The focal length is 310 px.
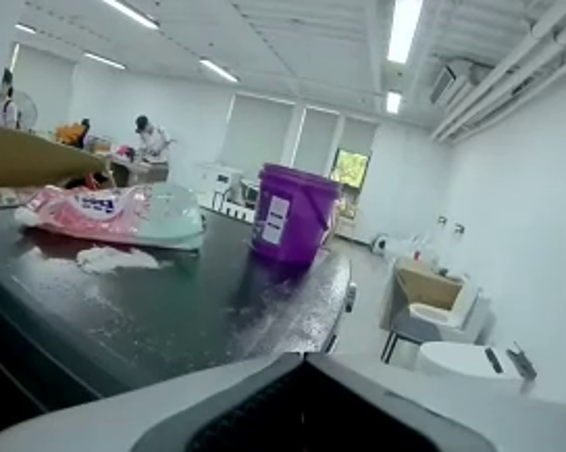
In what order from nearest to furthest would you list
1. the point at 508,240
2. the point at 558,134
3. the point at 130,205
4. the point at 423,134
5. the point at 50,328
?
the point at 50,328, the point at 130,205, the point at 558,134, the point at 508,240, the point at 423,134

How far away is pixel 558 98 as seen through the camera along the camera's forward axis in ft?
6.01

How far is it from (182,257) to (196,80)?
4.58m

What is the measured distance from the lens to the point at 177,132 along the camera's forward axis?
4.46m

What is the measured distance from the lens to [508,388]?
4.793 ft

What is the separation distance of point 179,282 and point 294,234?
232mm

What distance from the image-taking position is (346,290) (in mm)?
517

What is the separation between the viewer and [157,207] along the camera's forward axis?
462mm

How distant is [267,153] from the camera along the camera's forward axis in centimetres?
439.6

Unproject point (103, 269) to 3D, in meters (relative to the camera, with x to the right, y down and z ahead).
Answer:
(-0.209, 0.053, 0.341)

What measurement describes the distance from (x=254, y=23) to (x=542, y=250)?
12.401 feet

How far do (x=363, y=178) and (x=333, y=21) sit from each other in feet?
7.04

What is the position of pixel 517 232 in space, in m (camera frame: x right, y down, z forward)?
(1.899, 0.080, 2.201)

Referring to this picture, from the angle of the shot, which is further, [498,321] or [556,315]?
[498,321]

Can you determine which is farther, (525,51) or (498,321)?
(498,321)

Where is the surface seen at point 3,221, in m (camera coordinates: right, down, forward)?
(-0.388, 0.001, 0.358)

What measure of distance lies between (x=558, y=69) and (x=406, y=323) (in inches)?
84.97

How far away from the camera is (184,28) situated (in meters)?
3.69

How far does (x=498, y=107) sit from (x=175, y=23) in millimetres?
4198

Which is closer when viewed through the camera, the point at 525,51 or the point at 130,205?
the point at 130,205

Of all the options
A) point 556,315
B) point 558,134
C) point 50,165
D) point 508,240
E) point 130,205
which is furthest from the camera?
point 508,240

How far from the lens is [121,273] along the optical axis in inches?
13.75

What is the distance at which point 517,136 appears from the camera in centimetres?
253.0
